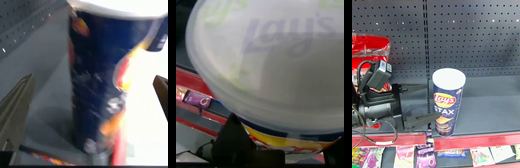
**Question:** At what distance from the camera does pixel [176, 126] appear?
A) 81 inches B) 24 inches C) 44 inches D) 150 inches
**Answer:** C

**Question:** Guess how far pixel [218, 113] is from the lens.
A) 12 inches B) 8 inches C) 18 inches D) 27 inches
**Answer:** D

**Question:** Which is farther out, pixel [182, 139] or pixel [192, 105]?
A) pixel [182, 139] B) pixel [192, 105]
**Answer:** A

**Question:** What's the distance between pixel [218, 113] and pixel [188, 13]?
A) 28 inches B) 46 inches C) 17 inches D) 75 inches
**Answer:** C

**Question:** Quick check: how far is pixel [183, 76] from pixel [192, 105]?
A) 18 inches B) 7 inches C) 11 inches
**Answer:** A

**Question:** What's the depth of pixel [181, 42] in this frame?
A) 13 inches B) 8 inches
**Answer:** A

